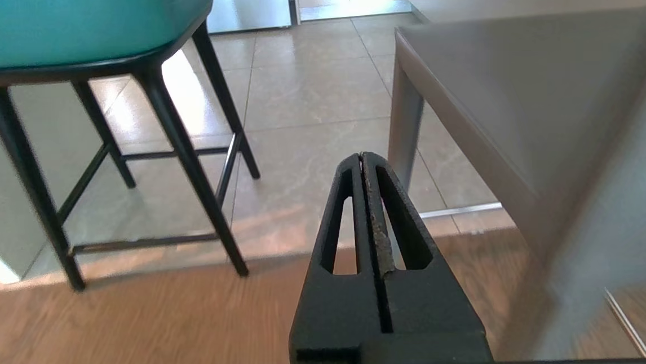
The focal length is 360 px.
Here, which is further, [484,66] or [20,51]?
[20,51]

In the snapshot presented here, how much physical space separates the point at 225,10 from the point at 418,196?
1.721 m

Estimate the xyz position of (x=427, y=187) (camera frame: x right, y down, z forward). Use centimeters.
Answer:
(31.7, 1.7, 108.7)

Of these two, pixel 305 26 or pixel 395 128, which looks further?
pixel 305 26

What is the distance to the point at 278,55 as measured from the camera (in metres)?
1.939

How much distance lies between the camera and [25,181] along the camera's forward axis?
0.704 metres

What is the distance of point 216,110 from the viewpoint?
4.994ft

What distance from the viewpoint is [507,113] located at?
315 mm

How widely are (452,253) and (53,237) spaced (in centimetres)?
91.7

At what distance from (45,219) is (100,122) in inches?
12.87

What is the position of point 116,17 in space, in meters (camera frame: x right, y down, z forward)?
(-0.281, -0.224, 0.493)

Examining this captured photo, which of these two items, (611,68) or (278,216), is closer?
(611,68)

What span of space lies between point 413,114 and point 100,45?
0.467 metres

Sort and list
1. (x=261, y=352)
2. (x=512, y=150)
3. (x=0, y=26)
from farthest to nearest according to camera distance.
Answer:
1. (x=261, y=352)
2. (x=0, y=26)
3. (x=512, y=150)

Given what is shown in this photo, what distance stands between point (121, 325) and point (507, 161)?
87.3 centimetres

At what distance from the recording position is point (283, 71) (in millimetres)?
1776

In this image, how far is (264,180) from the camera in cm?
116.8

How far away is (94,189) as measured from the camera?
46.41 inches

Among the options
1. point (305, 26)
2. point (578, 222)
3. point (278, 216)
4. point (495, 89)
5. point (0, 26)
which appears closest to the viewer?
point (578, 222)

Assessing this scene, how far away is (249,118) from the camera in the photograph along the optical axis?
1.463 metres

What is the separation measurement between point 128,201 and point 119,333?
1.476 ft

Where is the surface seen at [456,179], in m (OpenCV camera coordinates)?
(0.414, -0.007, 1.104)

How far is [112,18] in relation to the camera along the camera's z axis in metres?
0.492
